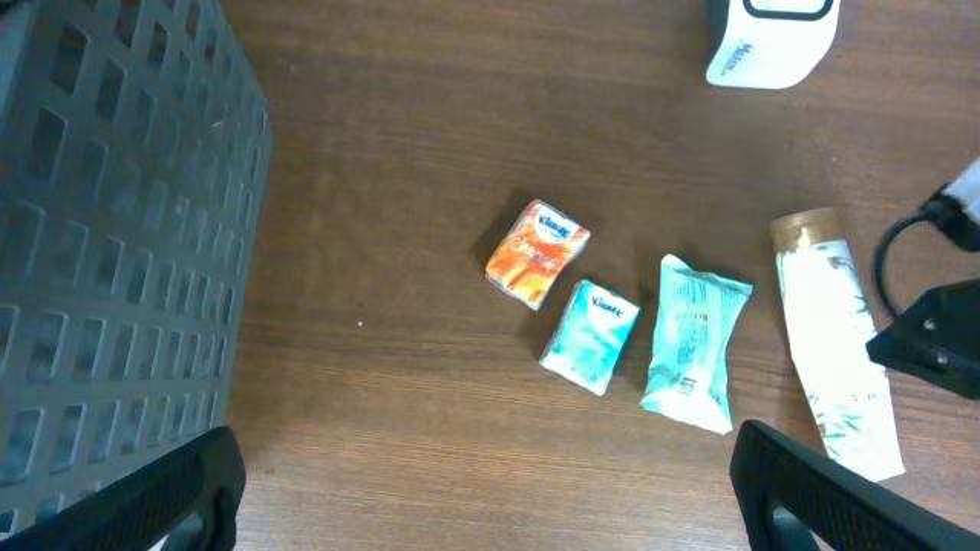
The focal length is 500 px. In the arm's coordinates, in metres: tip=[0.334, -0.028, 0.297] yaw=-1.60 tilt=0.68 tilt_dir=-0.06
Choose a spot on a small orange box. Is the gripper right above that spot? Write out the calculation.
Small orange box: at (542, 244)
Where the gripper would land: (479, 404)
Offset right in the image ≈ 0.047 m
Offset up in the image ≈ 0.125 m
Image right, in the arm's axes = (cos(yaw), sin(yaw)) = (cos(-1.60), sin(-1.60)) = (-0.029, -1.000)
Image up, in the arm's axes = (-sin(yaw), cos(yaw)) = (1.000, -0.029)
Move = offset right × image right + offset up × image up = 0.047 × (-0.029, -1.000) + 0.125 × (1.000, -0.029) = (0.124, -0.051) m
New position = tip + move = (0.334, -0.028) + (0.124, -0.051) = (0.458, -0.079) m
Length of the move = √(0.124² + (-0.051)²) = 0.134 m
Lined up (within 0.02 m)? 0.134 ≥ 0.02, so no
